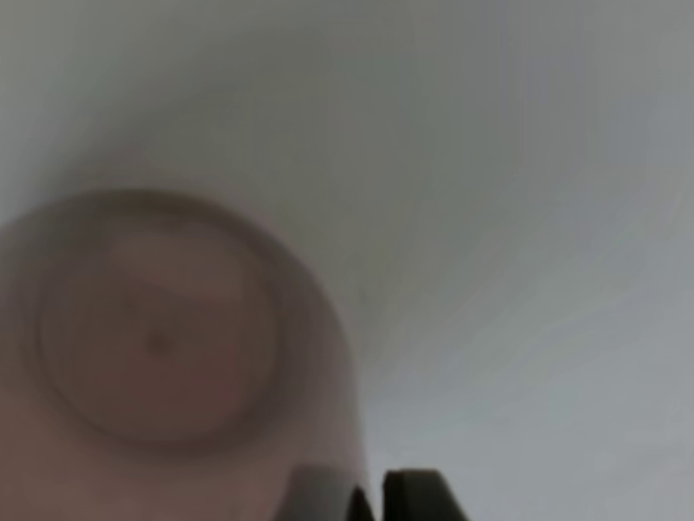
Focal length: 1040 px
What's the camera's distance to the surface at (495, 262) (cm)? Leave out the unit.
16.8
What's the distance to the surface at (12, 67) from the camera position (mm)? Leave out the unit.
160
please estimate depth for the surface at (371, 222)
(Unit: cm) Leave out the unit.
16.7
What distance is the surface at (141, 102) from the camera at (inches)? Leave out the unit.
6.3
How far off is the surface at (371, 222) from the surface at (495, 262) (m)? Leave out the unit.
0.021
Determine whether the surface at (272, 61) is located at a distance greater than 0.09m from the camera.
Yes.
